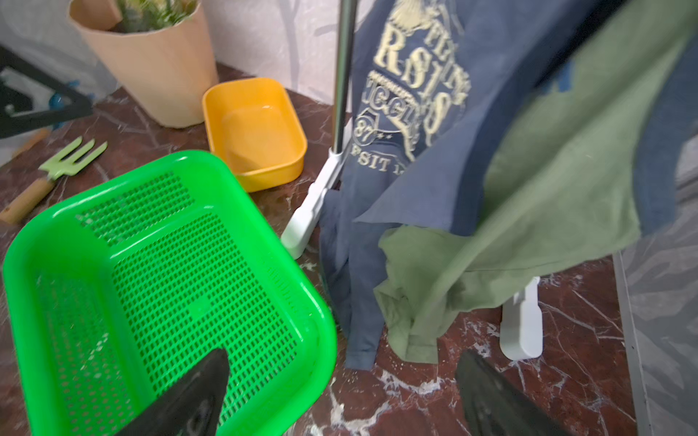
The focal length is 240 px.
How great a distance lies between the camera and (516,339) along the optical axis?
0.344 m

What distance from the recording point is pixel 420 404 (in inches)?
13.04

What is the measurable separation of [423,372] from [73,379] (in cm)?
41.2

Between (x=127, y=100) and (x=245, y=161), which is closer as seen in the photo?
(x=245, y=161)

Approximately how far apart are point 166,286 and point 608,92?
49.9cm

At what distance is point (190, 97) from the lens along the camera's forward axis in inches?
19.03

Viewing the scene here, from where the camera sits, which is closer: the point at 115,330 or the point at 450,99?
the point at 450,99

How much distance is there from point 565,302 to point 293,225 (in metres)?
0.473

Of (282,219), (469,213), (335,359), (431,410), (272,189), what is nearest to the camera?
(469,213)

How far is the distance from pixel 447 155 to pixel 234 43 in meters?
0.669

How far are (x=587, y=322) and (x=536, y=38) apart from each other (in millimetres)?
470

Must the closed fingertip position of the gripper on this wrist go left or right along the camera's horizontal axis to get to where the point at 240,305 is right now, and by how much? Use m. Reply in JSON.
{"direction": "left", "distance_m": 0.150}

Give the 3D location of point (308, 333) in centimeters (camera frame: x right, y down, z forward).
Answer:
(-4.4, 14.7, 33.8)

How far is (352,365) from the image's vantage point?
0.338 meters

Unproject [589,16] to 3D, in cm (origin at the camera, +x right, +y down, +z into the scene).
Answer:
(13.2, -10.0, 12.9)

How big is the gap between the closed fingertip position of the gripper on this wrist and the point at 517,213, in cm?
16.0

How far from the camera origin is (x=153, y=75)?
421mm

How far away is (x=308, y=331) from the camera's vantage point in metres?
0.339

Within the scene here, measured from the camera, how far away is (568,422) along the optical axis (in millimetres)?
333

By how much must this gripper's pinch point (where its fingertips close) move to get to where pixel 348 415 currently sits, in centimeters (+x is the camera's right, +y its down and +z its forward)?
(0.9, 18.7, 22.4)

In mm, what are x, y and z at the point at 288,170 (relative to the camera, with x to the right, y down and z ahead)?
(-94, -82, 440)

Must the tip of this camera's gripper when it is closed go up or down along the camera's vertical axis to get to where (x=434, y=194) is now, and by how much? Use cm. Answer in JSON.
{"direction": "up", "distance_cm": 7.0}

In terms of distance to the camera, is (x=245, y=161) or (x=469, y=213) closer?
(x=469, y=213)

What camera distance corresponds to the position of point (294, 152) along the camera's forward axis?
1.685 ft

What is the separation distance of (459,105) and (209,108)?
475 millimetres

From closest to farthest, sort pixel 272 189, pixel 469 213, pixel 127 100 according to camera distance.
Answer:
pixel 469 213
pixel 272 189
pixel 127 100

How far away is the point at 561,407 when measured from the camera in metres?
0.341
